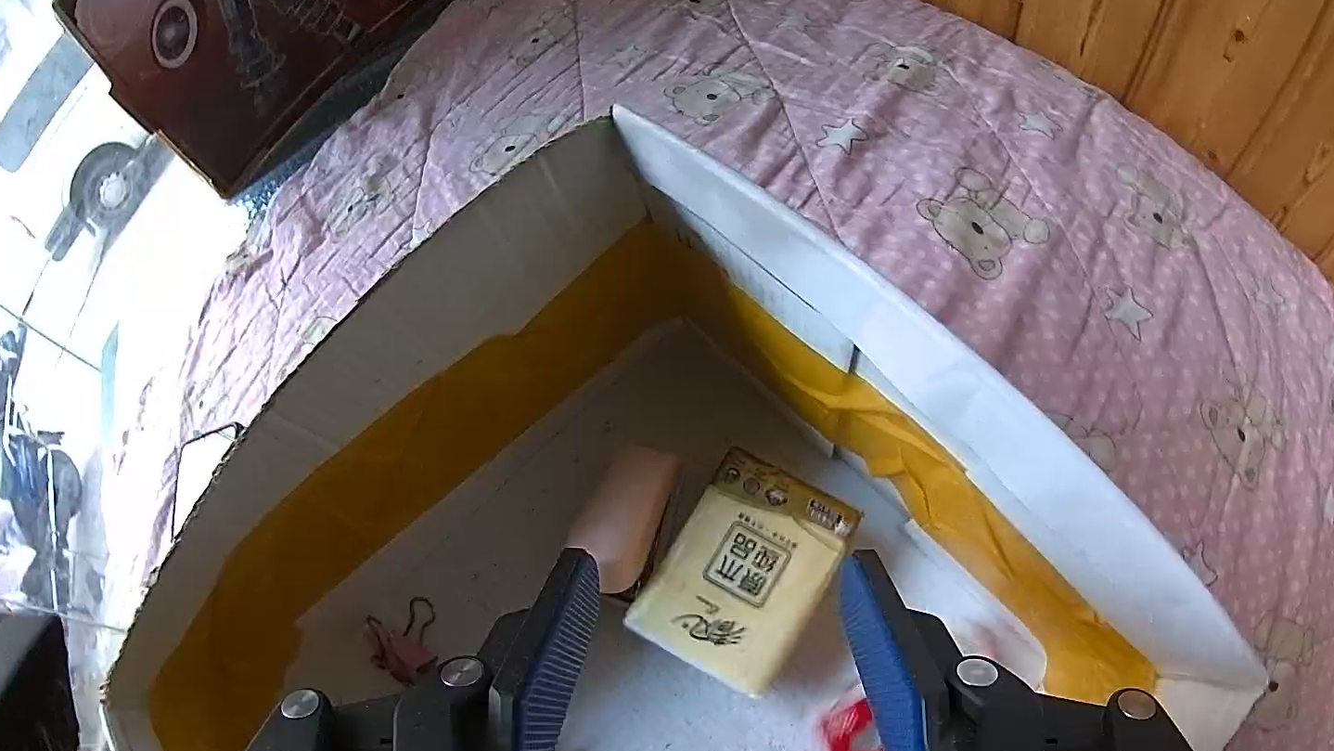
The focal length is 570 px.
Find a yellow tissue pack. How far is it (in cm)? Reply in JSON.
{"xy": [730, 599], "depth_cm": 17.7}
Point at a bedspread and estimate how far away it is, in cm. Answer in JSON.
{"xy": [1184, 343], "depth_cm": 21.3}
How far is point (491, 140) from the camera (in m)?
0.35
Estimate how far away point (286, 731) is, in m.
0.05
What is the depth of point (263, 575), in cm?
15.1
